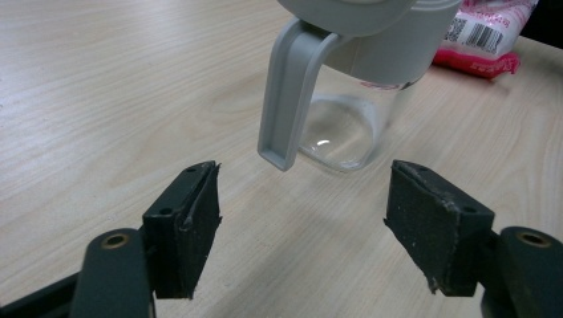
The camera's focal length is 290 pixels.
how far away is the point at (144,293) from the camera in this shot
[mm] 51 millimetres
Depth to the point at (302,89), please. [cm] 12.1 centimetres
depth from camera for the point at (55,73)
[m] 0.226 metres
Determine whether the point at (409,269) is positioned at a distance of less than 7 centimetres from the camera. no
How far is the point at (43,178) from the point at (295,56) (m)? 0.154 metres
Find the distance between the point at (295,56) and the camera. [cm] 12.0 centimetres
